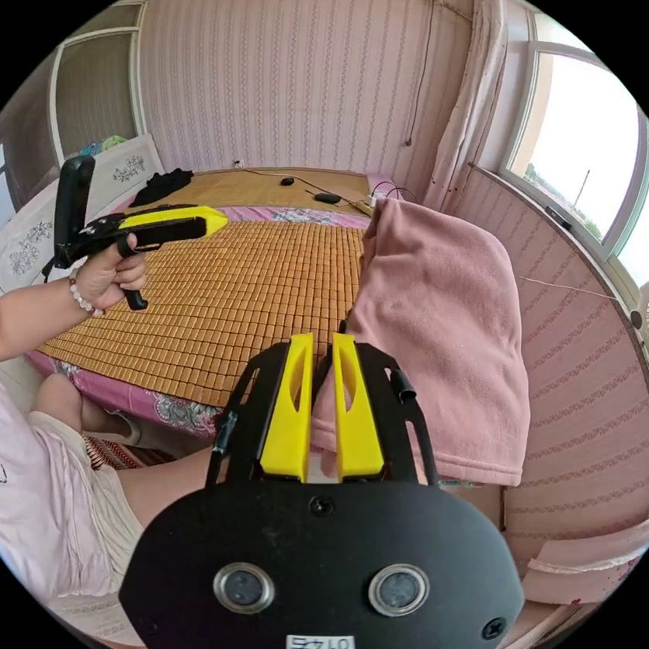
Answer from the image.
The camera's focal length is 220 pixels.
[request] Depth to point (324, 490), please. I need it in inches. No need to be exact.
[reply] Point (324, 490) sits about 2 in away.
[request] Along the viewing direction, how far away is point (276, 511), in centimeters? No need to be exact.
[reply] 4 cm.
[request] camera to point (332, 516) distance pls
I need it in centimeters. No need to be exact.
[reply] Approximately 4 cm.
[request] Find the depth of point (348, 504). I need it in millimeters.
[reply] It's 42 mm away.
